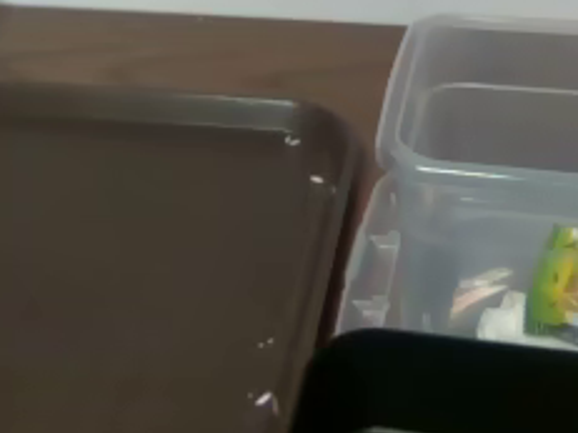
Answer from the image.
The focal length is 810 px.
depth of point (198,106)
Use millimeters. Looks like 489 millimeters.
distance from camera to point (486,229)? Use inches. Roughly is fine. About 15 inches.
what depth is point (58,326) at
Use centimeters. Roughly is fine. I'd estimate 35 centimeters.
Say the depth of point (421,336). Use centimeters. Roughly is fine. I'd estimate 28 centimeters.
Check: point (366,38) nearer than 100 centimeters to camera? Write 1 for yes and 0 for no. 1
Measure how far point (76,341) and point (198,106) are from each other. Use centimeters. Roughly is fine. roughly 19 centimeters
